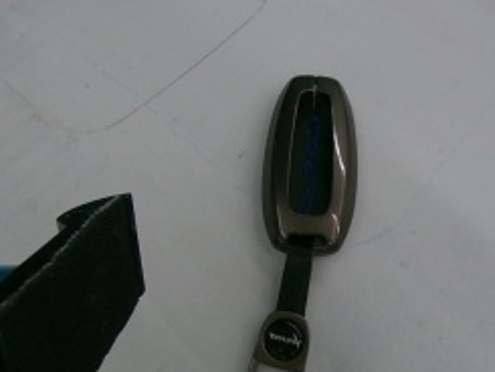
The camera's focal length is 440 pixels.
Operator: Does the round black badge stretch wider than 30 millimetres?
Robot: no
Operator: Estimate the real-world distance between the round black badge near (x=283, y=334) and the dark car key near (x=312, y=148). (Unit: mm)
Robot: 78 millimetres
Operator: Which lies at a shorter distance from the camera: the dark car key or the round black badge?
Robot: the round black badge
